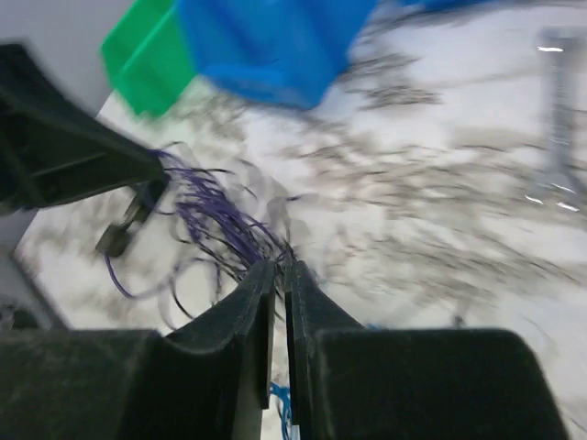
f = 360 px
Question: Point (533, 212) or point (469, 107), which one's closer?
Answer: Point (533, 212).

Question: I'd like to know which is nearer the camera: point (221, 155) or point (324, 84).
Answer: Point (324, 84).

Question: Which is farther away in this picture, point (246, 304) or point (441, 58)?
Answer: Point (441, 58).

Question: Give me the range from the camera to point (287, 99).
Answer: 34.6 centimeters.

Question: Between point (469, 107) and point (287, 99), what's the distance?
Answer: 16.1 centimeters.

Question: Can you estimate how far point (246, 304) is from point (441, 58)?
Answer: 31.0 centimeters.

